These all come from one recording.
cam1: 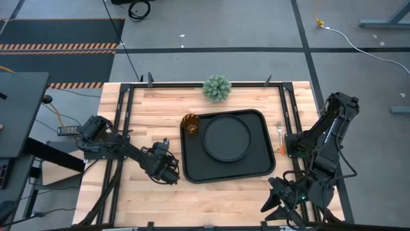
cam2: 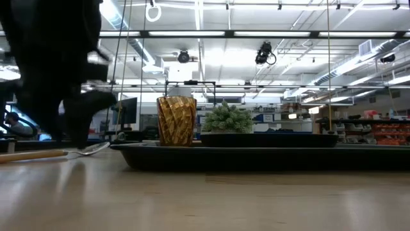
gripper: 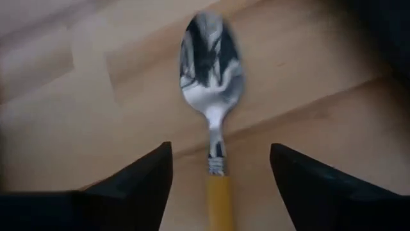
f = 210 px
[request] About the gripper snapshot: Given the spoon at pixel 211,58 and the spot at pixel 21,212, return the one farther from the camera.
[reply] the spoon at pixel 211,58
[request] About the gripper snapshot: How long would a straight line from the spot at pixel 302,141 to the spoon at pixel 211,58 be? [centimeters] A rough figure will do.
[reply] 8cm
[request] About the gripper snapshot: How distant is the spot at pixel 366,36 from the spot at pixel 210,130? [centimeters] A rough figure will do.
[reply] 11cm
